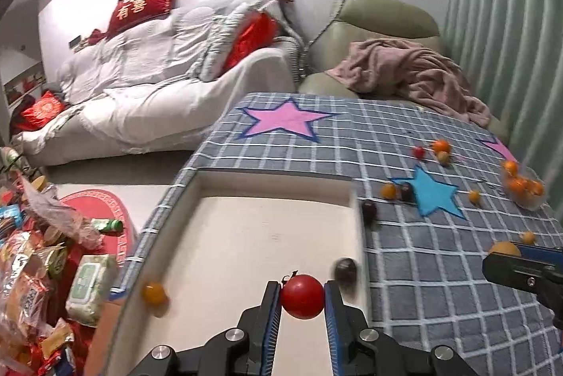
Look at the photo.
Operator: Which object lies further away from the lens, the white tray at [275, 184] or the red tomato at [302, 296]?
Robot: The white tray.
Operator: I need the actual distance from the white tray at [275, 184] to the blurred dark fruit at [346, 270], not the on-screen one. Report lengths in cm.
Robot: 14.8 centimeters.
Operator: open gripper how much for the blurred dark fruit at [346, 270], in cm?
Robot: 2.2 centimeters.
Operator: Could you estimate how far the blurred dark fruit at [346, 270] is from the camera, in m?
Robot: 0.217 meters.
